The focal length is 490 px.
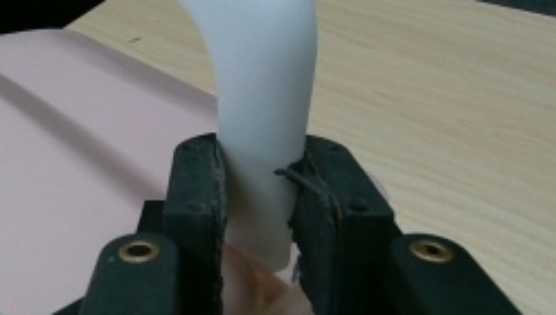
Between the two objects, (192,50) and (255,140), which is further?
(192,50)

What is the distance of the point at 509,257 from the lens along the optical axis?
319mm

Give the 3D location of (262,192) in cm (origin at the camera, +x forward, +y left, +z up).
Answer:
(9.6, 0.3, -0.7)

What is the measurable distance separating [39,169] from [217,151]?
0.270 ft

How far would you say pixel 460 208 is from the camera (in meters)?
0.35

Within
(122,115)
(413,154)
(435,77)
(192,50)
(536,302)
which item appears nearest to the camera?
(122,115)

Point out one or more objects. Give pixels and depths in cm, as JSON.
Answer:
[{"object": "white handle", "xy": [250, 32], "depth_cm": 8.1}]

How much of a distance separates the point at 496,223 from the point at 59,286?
0.30 m

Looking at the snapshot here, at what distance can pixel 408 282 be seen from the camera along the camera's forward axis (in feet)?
0.22

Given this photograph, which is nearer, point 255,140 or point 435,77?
point 255,140

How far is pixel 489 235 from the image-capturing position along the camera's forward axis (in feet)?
1.08

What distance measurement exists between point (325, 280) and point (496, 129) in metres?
0.35

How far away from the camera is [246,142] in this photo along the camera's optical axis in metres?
0.09

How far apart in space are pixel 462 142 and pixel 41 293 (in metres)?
0.35

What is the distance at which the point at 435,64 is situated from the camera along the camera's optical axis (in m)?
0.45

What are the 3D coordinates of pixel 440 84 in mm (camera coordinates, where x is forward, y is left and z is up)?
(430, -134, 62)

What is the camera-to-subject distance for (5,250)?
0.340ft

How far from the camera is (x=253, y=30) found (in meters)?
0.08
